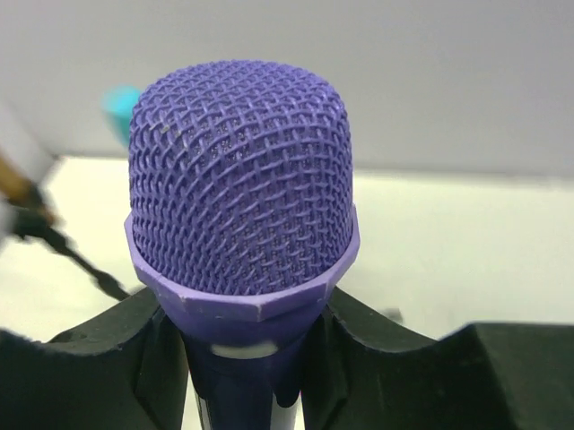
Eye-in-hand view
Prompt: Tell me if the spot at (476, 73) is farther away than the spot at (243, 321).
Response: Yes

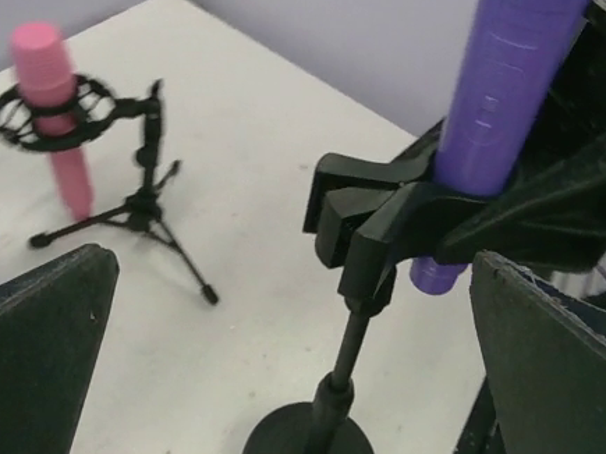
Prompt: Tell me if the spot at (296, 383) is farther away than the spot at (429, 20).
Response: No

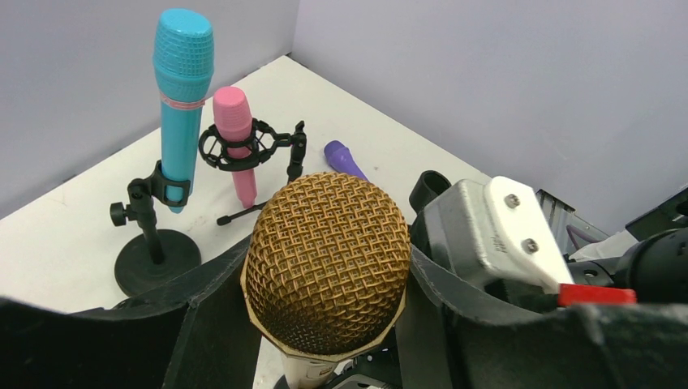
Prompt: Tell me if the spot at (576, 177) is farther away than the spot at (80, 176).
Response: Yes

